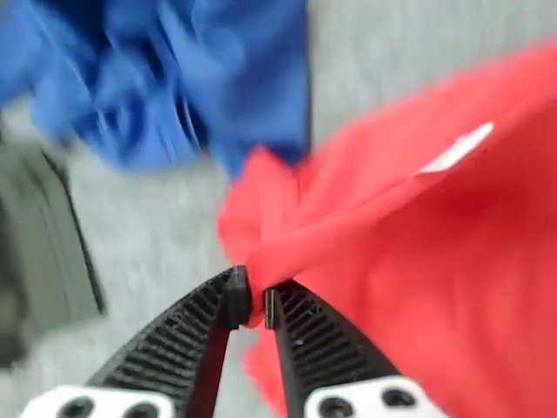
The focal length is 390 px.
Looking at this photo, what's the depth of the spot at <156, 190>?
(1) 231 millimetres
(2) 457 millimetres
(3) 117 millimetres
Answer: (1)
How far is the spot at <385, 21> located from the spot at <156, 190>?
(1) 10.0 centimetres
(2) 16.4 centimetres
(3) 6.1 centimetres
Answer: (2)
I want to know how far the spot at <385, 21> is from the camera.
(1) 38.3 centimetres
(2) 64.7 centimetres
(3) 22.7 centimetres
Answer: (3)
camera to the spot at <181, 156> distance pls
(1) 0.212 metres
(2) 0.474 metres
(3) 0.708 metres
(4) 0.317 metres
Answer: (1)
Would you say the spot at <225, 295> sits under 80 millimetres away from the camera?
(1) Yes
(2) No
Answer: (2)
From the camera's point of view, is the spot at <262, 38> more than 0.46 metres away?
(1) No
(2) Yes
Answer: (1)
